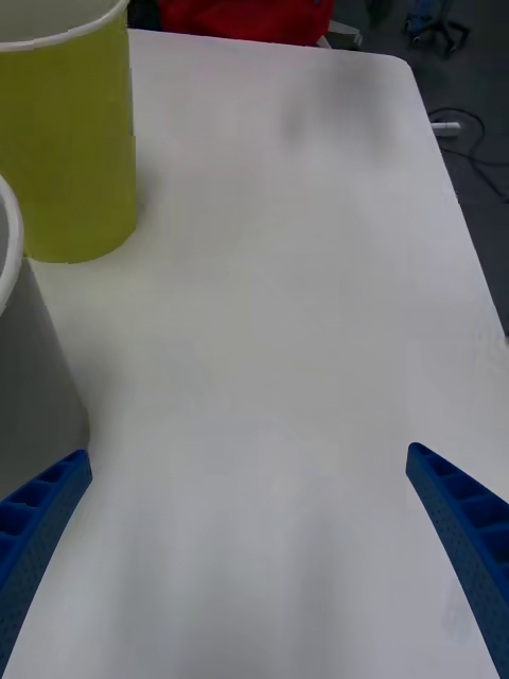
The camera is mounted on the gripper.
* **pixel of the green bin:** column 66, row 137
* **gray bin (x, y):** column 32, row 371
